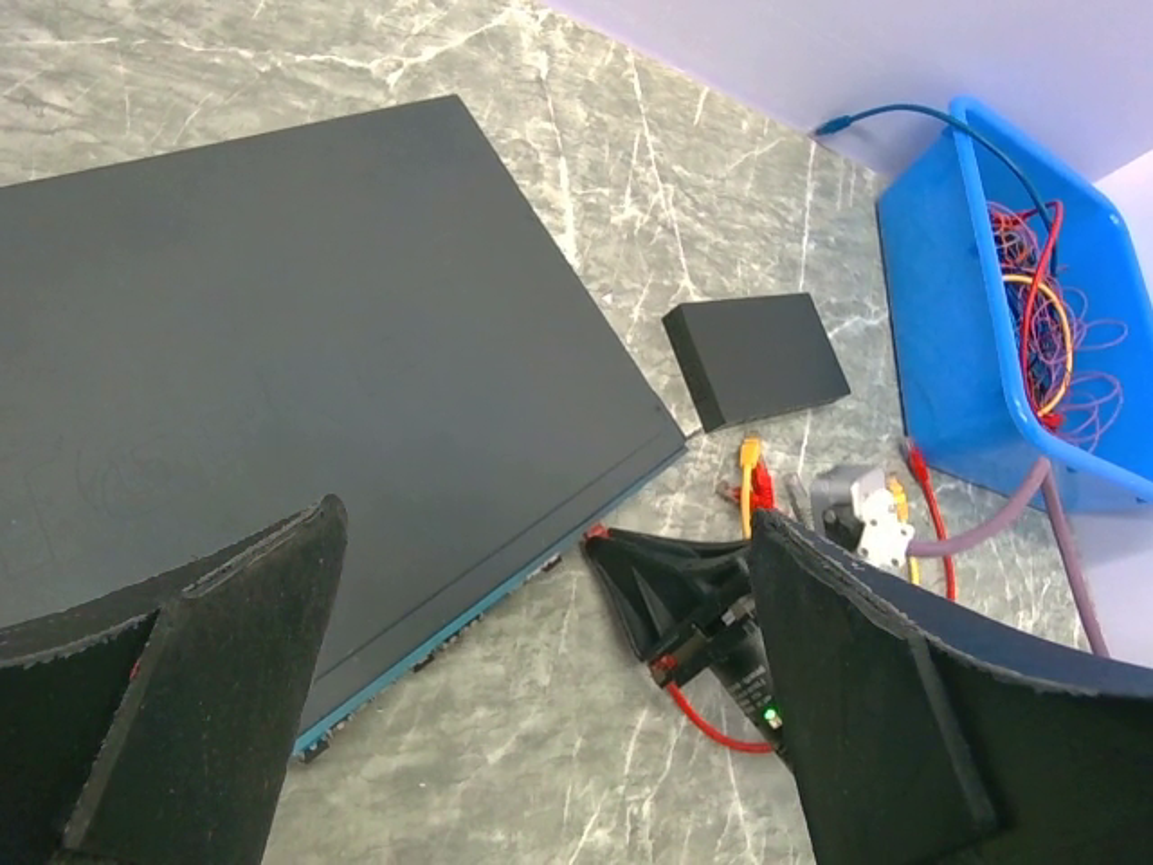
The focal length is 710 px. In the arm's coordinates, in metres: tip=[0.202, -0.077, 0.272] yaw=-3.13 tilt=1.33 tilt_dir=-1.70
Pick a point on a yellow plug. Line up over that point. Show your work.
Yellow plug: at (750, 449)
Going straight down, the gripper lands at: (321, 640)
Error right in the image ≈ 0.300 m
Error up in the image ≈ 0.168 m
Image right, in the arm's axes = (cos(yaw), sin(yaw)) = (cos(-3.13), sin(-3.13)) = (-1.000, -0.012)
Image up, in the arm's axes = (-sin(yaw), cos(yaw)) = (0.012, -1.000)
Move = error right × image right + error up × image up = 0.300 × (-1.000, -0.012) + 0.168 × (0.012, -1.000) = (-0.298, -0.172) m
New position = tip + move = (0.202, -0.077) + (-0.298, -0.172) = (-0.096, -0.249) m
Distance to move = √((-0.298)² + (-0.172)²) = 0.344 m
Lined up before moving (within 0.02 m)? 0.344 ≥ 0.02, so no
